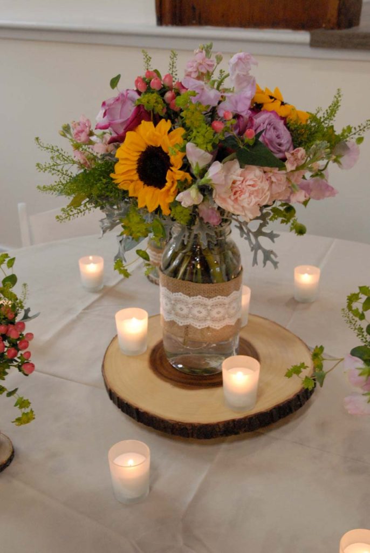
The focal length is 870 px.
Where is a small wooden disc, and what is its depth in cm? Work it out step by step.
Location: (210, 399)
Edges: (109, 394), (313, 371)
Apparent size = sqrt((313 - 109)^2 + (394 - 371)^2) = 205 px
Physical size ≈ 27.4 cm
Depth = focal length * physical size / apparent size = 870 * 27.4 / 205 = 116.3 cm
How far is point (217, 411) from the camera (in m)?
1.129
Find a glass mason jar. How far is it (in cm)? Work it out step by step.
Location: (201, 299)
Edges: (198, 227), (199, 374)
Apparent size = sqrt((199 - 198)^2 + (374 - 227)^2) = 147 px
Physical size ≈ 19.8 cm
Depth = focal length * physical size / apparent size = 870 * 19.8 / 147 = 117.2 cm
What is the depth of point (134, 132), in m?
1.043
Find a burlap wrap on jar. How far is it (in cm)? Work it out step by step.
Location: (201, 309)
Edges: (161, 303), (240, 312)
Apparent size = sqrt((240 - 161)^2 + (312 - 303)^2) = 80 px
Physical size ≈ 10.8 cm
Depth = focal length * physical size / apparent size = 870 * 10.8 / 80 = 117.5 cm
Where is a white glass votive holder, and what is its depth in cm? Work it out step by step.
Location: (130, 470)
Edges: (129, 439), (131, 503)
Apparent size = sqrt((131 - 129)^2 + (503 - 439)^2) = 64 px
Physical size ≈ 7.4 cm
Depth = focal length * physical size / apparent size = 870 * 7.4 / 64 = 100.6 cm
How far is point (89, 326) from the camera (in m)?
1.353
